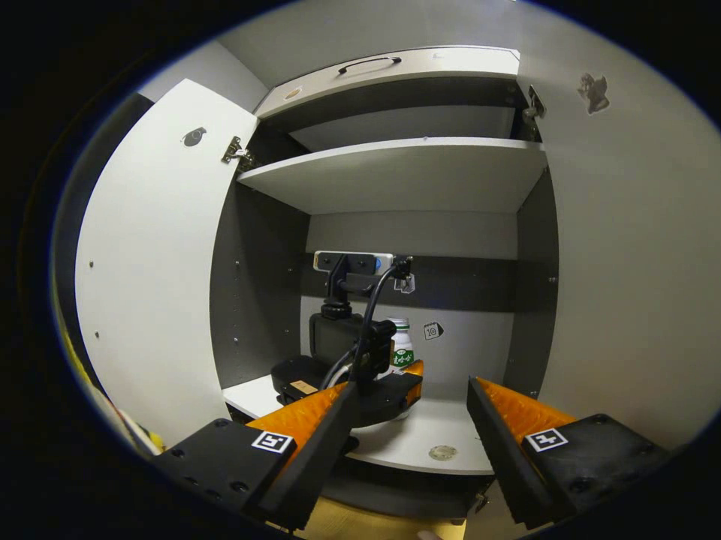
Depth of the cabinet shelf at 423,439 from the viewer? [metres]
0.26 metres.
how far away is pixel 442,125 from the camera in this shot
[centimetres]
39 centimetres.
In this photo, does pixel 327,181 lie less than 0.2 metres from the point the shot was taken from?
Nope.
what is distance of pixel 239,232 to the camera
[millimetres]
411 millimetres.
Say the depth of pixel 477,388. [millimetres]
115 millimetres.
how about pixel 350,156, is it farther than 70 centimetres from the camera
Nope.
